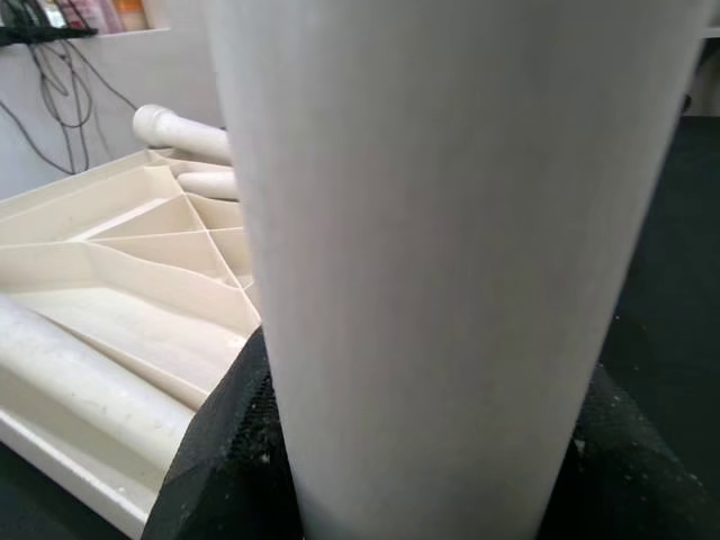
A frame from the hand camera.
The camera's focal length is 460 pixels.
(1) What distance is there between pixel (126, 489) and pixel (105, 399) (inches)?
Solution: Just about 1.4 inches.
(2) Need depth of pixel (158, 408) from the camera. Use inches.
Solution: Close to 7.1 inches.
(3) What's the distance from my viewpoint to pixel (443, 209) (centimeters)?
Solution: Around 4.5 centimeters.
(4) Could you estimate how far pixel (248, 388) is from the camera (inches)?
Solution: 2.6 inches or so.
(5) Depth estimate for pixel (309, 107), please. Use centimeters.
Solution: Approximately 4.4 centimeters.
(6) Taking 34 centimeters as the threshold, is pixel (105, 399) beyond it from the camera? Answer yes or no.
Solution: No.
